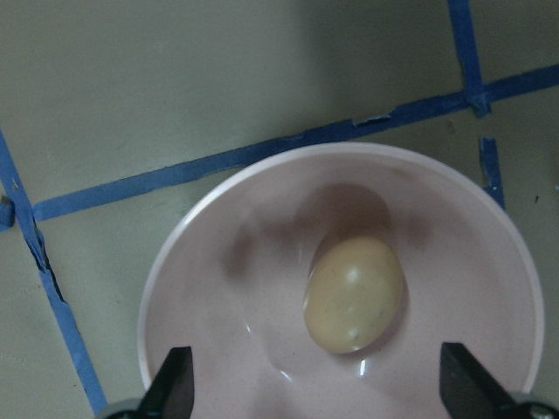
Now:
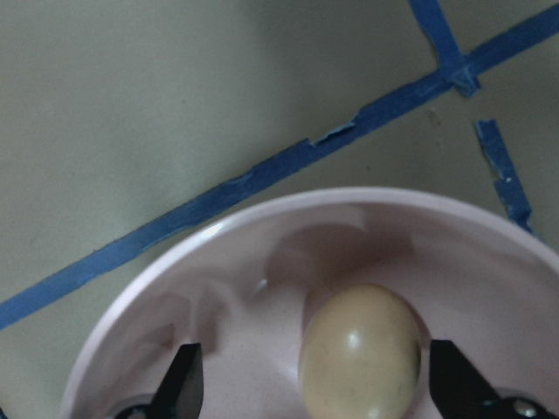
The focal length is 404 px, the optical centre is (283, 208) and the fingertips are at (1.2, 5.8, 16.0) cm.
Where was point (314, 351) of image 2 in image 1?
[324, 274]
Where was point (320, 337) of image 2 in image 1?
[329, 266]
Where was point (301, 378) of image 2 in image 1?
[306, 300]
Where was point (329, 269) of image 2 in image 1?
[344, 223]
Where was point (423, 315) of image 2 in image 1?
[406, 276]
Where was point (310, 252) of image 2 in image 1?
[333, 204]
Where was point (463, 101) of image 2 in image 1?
[475, 120]
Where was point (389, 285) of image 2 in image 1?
[388, 242]
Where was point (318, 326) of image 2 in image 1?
[328, 259]
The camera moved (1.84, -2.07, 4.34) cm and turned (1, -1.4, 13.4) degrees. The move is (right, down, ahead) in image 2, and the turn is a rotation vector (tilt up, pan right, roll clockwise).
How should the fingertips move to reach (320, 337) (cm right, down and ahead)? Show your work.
In image 1: (329, 266)
Lens distortion: small
Without the rotation = (329, 266) rotated by (-1, 1.4, -13.4) degrees = (352, 260)
Disparity in y = 260 − 337 = -77 px
Pixels from centre = 260 − 208 = 52 px
Depth = (focal length × move down − pixels from centre × move ahead) / disparity = (404 × (-2.07) − 52 × 4.34) / (-77) = (-836.28 − 225.68) / (-77) = -1061.96 / (-77) = 13.8 cm
Right of the camera = (x − centre x) × depth / focal length = (320 − 283) × 13.8 / 404 = 1.3 cm
Down from the camera = (y − centre y) × depth / focal length = (337 − 208) × 13.8 / 404 = 4.4 cm
From the fingertips = (right, down, depth) − fingertips = (1.3, 4.4, 13.8) − (1.2, 5.8, 16.0) = (0.1, -1.4, -2.2) cm
Between the fingers? maybe
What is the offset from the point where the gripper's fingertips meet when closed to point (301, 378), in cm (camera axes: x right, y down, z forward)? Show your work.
In image 1: (306, 300)
Lens distortion: small
Without the rotation = (306, 300) rotated by (-1, 1.4, -13.4) degrees = (338, 299)
Disparity in y = 299 − 378 = -79 px
Pixels from centre = 299 − 208 = 91 px
Depth = (focal length × move down − pixels from centre × move ahead) / disparity = (404 × (-2.07) − 91 × 4.34) / (-79) = (-836.28 − 394.94) / (-79) = -1231.22 / (-79) = 15.6 cm
Right of the camera = (x − centre x) × depth / focal length = (301 − 283) × 15.6 / 404 = 0.7 cm
Down from the camera = (y − centre y) × depth / focal length = (378 − 208) × 15.6 / 404 = 6.6 cm
From the fingertips = (right, down, depth) − fingertips = (0.7, 6.6, 15.6) − (1.2, 5.8, 16.0) = (-0.5, 0.8, -0.4) cm
Between the fingers? yes
